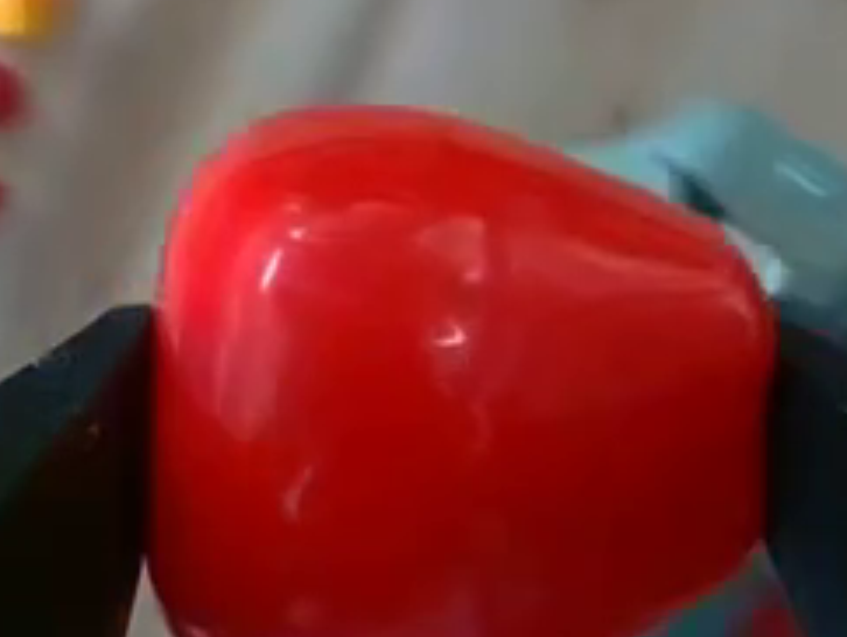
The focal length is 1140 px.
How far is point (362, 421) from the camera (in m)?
0.09
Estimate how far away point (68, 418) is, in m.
0.08
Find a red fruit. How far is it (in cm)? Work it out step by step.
Location: (456, 418)
Edges: (155, 412), (764, 435)
Span in the image = √((764 − 155)² + (435 − 412)²) = 609 px
Physical span ≈ 5.0 cm
Distance from the camera = focal length × physical span ÷ span in the image = 1140 × 5.0 ÷ 609 = 9.4 cm
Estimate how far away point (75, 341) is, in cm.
9.8
